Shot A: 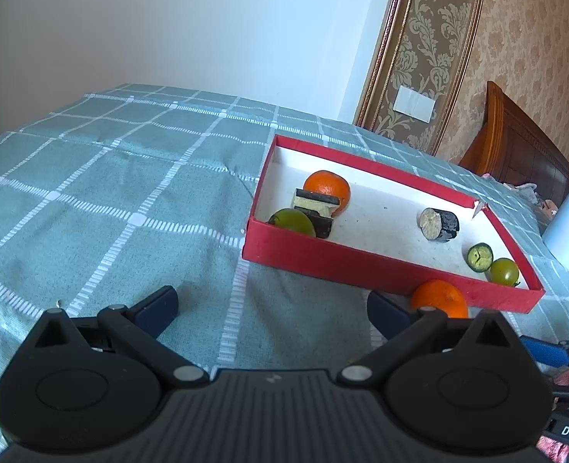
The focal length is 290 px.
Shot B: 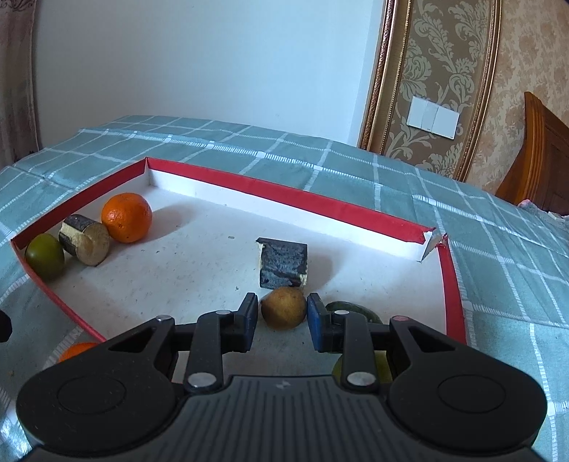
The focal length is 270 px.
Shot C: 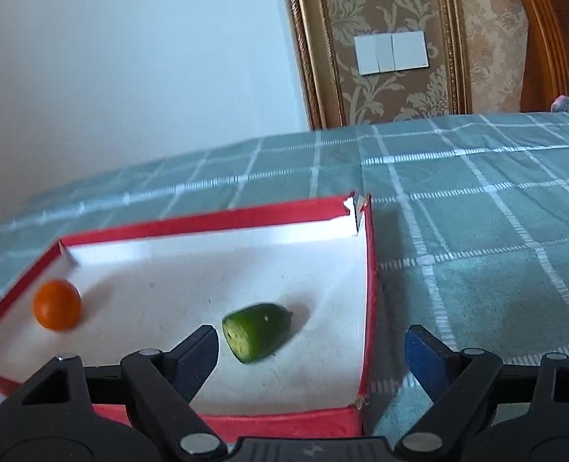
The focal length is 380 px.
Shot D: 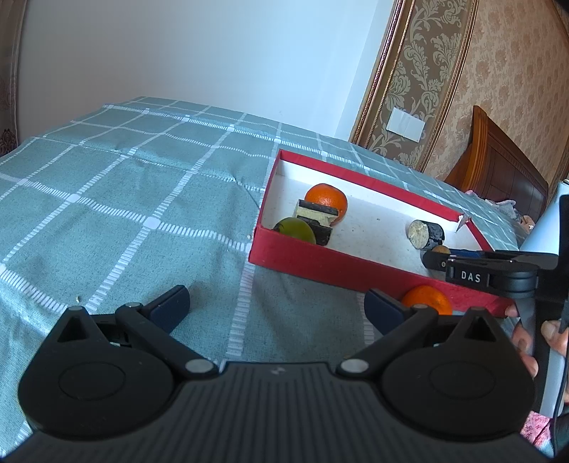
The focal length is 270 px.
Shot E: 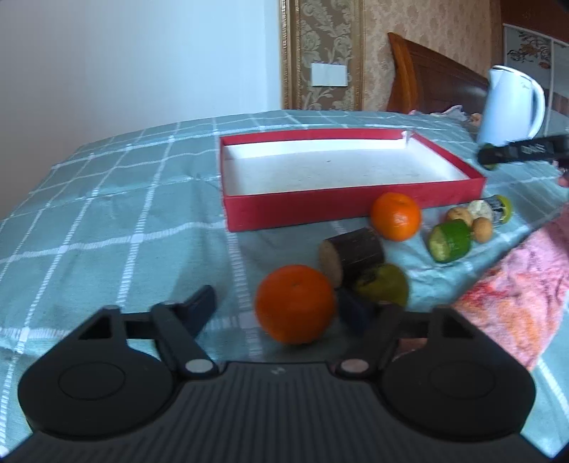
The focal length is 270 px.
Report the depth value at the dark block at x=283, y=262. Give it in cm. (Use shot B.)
16.5 centimeters

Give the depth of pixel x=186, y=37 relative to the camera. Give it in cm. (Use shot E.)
65.5 centimeters

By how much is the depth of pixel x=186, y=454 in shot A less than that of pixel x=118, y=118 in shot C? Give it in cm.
78.7 centimeters

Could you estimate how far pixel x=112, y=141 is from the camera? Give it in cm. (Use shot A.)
28.4 centimeters

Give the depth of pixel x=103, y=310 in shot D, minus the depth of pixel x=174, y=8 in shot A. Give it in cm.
-44.6 centimeters

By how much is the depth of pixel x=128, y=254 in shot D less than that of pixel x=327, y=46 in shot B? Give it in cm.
47.2 centimeters

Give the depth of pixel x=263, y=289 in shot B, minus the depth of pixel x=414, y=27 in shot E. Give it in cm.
-82.6 centimeters

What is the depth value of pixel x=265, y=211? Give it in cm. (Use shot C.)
31.0 centimeters

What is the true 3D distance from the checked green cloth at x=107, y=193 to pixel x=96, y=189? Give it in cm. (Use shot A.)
1.5 centimeters

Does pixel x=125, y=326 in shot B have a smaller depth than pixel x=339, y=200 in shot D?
yes

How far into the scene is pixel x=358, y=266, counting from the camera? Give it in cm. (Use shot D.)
18.2 centimeters

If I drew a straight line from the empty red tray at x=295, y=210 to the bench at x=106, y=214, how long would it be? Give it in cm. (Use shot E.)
20.9 centimeters

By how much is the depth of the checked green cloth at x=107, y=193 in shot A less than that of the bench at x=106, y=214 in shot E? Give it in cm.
4.2 centimeters

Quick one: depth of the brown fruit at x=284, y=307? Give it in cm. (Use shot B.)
13.4 centimeters

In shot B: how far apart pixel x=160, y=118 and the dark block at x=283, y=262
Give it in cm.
59.5 centimeters

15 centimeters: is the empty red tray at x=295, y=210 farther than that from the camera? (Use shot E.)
yes

